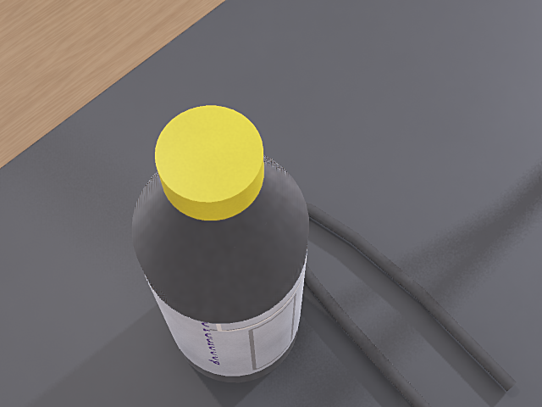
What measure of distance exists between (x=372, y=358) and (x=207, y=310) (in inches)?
5.07

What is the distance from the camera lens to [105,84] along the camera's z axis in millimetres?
1327

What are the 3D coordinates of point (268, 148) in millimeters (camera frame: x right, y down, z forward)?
(-1, -28, 413)

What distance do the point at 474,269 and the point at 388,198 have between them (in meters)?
0.054

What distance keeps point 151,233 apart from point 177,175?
40 mm

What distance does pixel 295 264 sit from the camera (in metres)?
0.261

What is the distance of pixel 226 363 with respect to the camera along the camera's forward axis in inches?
12.91

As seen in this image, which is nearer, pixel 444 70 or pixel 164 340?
pixel 164 340

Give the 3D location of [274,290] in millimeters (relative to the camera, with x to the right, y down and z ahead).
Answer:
(1, 28, 259)

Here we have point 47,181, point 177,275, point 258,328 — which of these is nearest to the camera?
point 177,275

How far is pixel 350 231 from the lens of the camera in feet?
1.268

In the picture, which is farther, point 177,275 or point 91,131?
point 91,131

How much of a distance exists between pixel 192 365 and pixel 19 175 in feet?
0.442

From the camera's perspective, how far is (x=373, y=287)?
0.383 metres

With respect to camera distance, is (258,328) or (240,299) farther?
(258,328)

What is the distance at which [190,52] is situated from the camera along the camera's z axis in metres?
0.438

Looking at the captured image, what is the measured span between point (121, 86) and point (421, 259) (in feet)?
0.598

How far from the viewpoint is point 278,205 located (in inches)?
9.77

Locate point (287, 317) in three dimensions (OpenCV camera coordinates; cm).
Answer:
(0.6, 4.3, 30.5)

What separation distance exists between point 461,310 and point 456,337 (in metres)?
0.017

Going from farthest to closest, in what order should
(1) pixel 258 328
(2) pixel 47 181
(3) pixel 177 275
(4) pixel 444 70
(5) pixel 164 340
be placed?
(4) pixel 444 70 > (2) pixel 47 181 > (5) pixel 164 340 > (1) pixel 258 328 > (3) pixel 177 275

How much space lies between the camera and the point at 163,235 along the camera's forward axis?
24.5 cm

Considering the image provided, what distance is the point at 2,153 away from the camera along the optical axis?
4.187 ft
